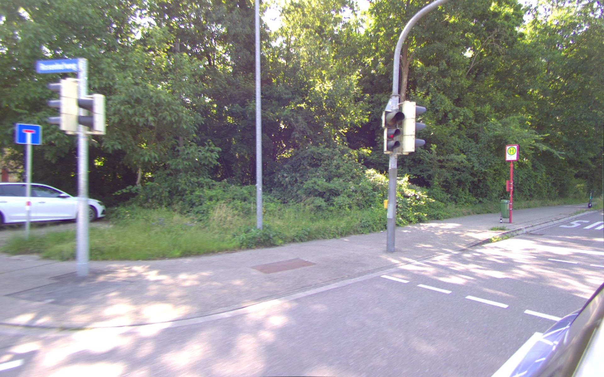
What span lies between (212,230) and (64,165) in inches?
420

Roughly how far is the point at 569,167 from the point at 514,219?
23.5 meters

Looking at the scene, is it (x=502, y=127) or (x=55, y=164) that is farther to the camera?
(x=502, y=127)

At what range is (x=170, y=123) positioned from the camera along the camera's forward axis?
1231cm

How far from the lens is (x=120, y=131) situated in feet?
39.3

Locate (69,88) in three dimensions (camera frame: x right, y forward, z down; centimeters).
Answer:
(-380, 521, -156)

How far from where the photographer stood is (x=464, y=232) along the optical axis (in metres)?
9.74

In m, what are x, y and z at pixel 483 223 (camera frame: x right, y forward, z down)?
(7.07, 11.92, 1.43)

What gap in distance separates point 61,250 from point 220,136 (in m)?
13.6

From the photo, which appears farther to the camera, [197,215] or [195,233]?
[197,215]

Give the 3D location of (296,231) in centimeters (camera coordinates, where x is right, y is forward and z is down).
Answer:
(-3, 887, 127)

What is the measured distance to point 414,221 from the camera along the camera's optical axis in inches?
475

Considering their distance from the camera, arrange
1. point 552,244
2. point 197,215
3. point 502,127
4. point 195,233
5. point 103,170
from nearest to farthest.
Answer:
point 195,233 → point 552,244 → point 197,215 → point 502,127 → point 103,170

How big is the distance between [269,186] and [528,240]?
11.3m

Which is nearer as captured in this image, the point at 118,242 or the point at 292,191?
the point at 118,242

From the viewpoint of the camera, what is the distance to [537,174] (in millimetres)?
24337

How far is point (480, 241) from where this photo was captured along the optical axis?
28.4 feet

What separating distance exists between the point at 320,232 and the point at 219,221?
307 centimetres

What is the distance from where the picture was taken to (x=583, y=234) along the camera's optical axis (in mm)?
10330

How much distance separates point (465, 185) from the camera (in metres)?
18.2

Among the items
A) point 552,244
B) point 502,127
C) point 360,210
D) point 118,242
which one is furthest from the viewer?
point 502,127

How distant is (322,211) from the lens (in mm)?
11584

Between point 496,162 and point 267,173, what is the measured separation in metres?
14.0
